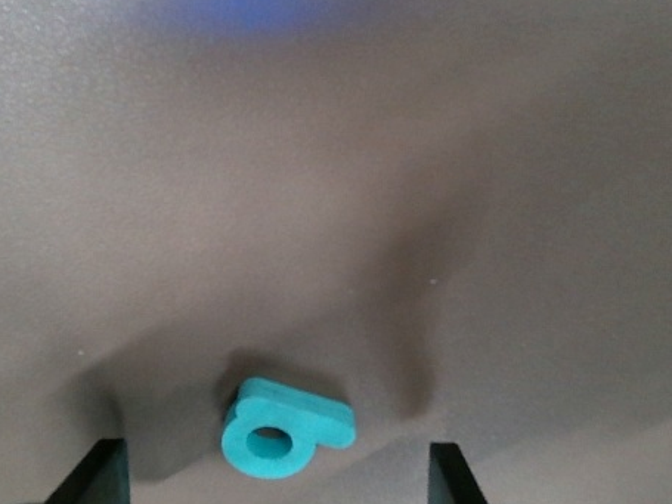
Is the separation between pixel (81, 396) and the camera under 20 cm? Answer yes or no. yes
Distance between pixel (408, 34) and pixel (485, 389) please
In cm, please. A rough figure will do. 9
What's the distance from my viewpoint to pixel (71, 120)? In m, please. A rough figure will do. 0.12
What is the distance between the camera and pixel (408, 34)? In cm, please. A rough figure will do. 12
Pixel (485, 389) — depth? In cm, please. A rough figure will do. 15
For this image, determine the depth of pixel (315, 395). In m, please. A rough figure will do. 0.15
